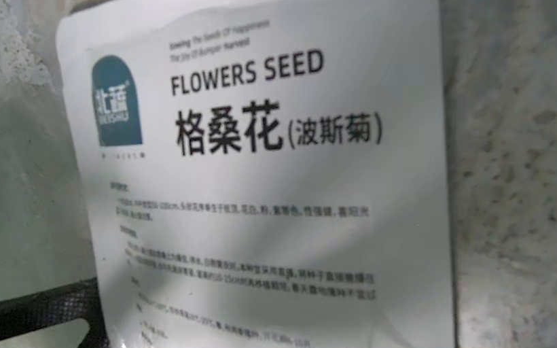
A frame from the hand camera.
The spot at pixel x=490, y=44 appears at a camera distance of 8 cm.
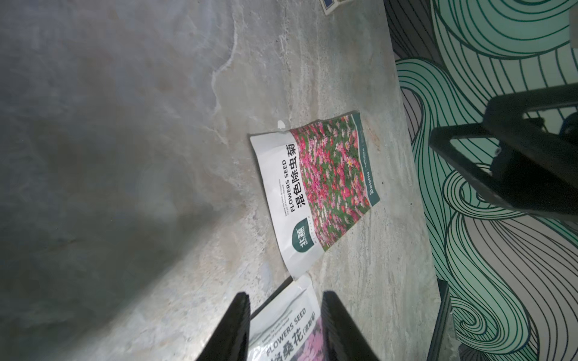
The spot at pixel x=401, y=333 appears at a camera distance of 30 cm.
